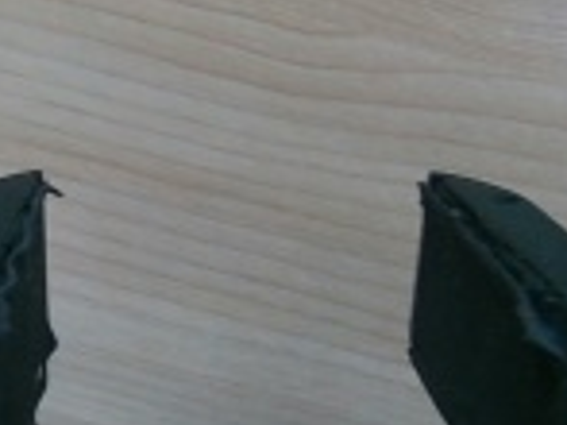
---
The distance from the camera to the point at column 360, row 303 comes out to one hundred fifty-five millimetres.
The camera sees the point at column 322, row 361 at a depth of one hundred forty-eight millimetres.
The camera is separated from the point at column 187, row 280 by one hundred fifty-two millimetres.
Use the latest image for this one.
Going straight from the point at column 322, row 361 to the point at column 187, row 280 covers twenty-eight millimetres.
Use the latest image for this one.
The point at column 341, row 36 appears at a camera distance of one hundred eighty-nine millimetres.
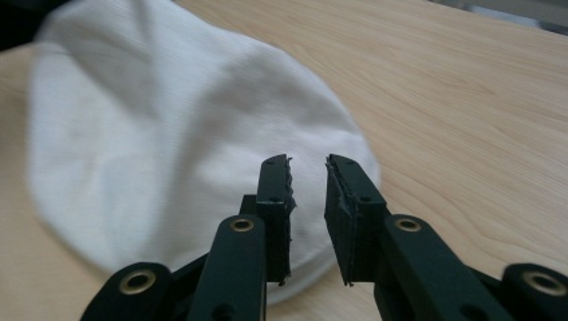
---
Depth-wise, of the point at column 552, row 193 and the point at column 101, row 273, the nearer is the point at column 101, row 273.
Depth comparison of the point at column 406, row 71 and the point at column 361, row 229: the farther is the point at column 406, row 71.
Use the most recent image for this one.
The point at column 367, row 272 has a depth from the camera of eighty millimetres.
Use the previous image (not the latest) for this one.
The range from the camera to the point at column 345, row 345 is one hundred fifty millimetres.
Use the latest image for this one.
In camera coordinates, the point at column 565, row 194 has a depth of one hundred ninety millimetres.
